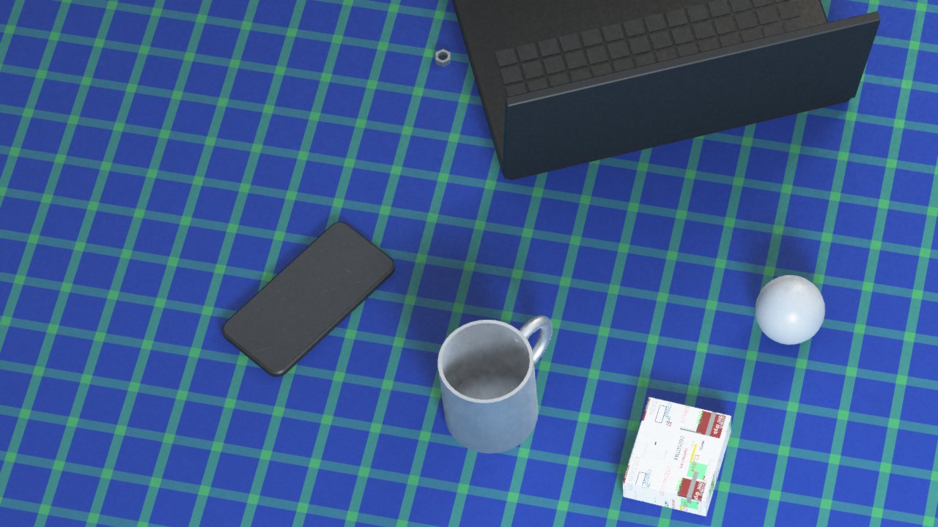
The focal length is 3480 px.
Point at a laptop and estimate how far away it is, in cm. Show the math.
Position in the image: (656, 91)
Endpoints: (478, 90), (857, 90)
Apparent size = 857 - 478 = 379 px
Physical size ≈ 32.4 cm
Depth = focal length * physical size / apparent size = 3480 * 32.4 / 379 = 297.5 cm
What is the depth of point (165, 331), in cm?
289.7
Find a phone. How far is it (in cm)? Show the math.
Position in the image: (308, 298)
Endpoints: (246, 356), (369, 241)
Apparent size = sqrt((369 - 246)^2 + (356 - 241)^2) = 168 px
Physical size ≈ 14.5 cm
Depth = focal length * physical size / apparent size = 3480 * 14.5 / 168 = 300.4 cm
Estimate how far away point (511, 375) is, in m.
2.850
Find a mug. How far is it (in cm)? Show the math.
Position in the image: (492, 383)
Endpoints: (493, 319), (503, 451)
Apparent size = sqrt((503 - 493)^2 + (451 - 319)^2) = 132 px
Physical size ≈ 10.9 cm
Depth = focal length * physical size / apparent size = 3480 * 10.9 / 132 = 287.4 cm
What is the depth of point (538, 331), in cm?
287.5
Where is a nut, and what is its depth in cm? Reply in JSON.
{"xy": [440, 54], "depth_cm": 302.2}
